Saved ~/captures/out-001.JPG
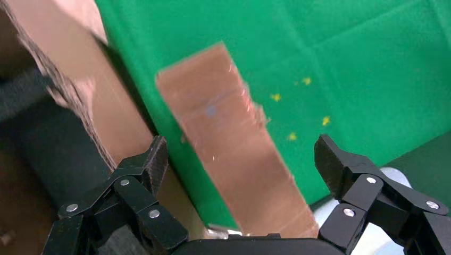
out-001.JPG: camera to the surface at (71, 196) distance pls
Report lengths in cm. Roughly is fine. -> 39
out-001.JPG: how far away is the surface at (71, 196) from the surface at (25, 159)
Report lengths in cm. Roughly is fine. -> 9
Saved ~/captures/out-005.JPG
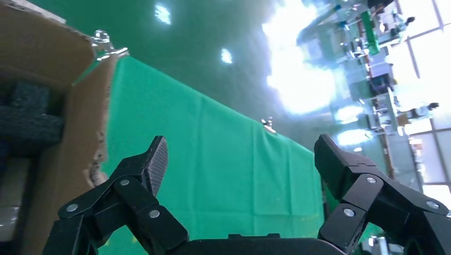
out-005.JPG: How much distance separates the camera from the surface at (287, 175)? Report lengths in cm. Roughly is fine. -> 102
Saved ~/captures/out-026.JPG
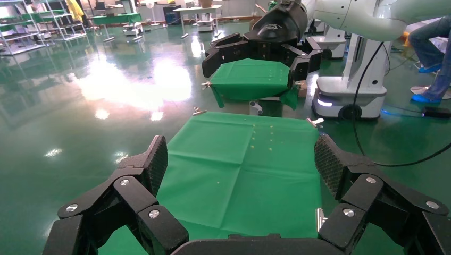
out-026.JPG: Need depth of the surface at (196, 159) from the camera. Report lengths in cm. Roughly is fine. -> 89
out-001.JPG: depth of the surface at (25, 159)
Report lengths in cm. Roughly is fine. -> 37
